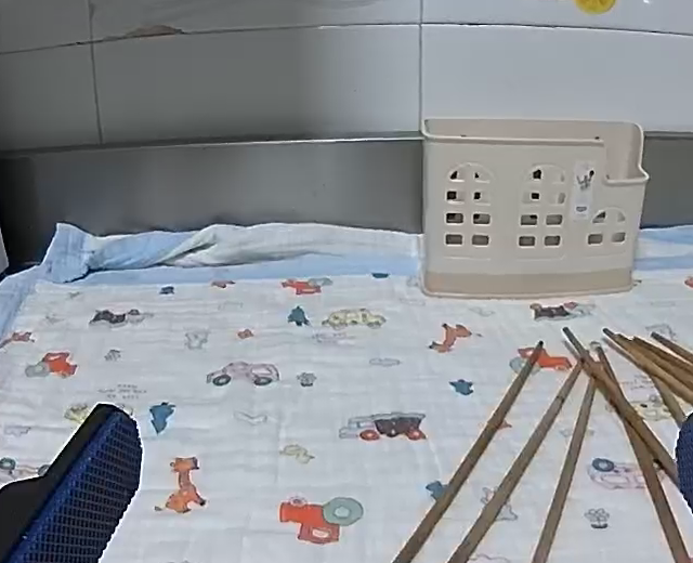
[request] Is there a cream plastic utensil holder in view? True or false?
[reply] True.
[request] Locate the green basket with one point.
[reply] Green basket not visible.
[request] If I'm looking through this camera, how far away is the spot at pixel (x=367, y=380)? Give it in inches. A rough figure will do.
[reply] 18 inches.
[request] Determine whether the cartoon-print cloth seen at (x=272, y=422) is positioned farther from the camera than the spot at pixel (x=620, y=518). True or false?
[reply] True.
